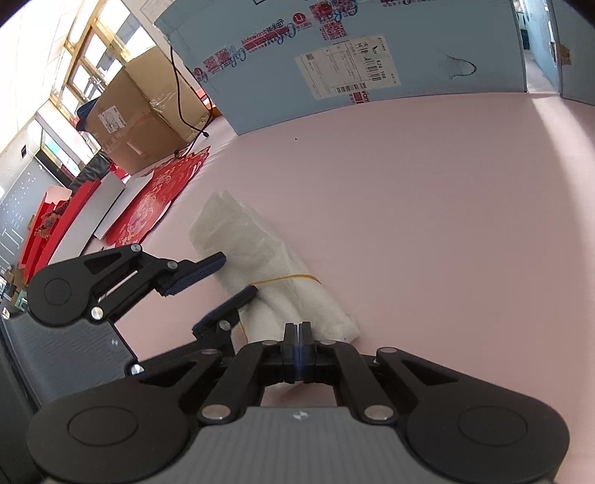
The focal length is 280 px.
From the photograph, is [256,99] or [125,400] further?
[256,99]

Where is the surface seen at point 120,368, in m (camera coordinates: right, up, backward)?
(-0.093, -0.054, -0.117)

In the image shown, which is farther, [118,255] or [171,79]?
[171,79]

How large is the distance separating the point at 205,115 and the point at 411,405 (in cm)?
78.3

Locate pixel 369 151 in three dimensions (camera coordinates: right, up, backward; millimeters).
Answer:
(73, 118, -266)

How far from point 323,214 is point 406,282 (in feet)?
0.338

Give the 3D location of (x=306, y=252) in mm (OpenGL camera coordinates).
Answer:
(6, 10, -225)

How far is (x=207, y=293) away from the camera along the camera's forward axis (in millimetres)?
253

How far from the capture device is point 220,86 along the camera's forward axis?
1.252 feet

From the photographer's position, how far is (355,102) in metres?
0.339

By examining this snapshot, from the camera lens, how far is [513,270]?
5.34 inches

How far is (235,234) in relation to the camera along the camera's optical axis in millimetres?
211

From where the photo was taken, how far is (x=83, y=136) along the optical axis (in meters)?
2.976

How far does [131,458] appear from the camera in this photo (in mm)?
37

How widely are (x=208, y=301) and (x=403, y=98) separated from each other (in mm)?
339

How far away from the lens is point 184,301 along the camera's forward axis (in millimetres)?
263

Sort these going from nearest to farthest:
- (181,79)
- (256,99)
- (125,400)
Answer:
(125,400)
(256,99)
(181,79)

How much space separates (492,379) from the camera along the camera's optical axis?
0.365 ft

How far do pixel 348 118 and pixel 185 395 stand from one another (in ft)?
1.183

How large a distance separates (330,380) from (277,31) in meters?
0.397

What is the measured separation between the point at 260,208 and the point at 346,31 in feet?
0.816

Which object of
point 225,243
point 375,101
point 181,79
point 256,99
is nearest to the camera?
point 225,243

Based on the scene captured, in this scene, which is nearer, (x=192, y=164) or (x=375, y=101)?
(x=375, y=101)
